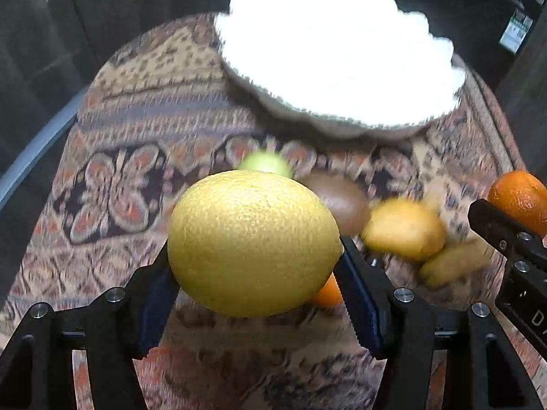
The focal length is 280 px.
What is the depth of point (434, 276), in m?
0.177
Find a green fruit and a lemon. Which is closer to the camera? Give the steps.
Green fruit: at (265, 161), depth ≈ 20.9 cm
Lemon: at (253, 242), depth ≈ 7.9 cm
Compare the depths: 7.9 < 20.9
Answer: lemon
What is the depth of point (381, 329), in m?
0.060
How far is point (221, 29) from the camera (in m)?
0.264
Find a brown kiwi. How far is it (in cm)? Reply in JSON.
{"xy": [342, 196], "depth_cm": 18.7}
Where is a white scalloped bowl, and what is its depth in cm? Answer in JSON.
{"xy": [334, 58], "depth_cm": 33.1}
